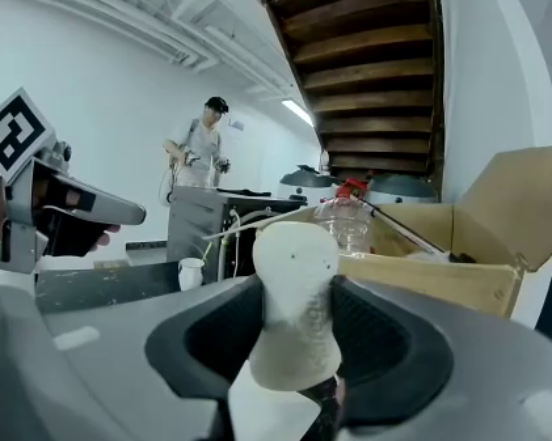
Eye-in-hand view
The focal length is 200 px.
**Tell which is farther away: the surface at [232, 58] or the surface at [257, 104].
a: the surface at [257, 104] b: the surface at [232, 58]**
a

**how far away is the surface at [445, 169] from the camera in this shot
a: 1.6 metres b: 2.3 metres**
a

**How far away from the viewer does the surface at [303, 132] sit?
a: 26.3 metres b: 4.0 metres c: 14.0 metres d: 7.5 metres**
b

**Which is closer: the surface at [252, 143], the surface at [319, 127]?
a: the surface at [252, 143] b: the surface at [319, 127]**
b

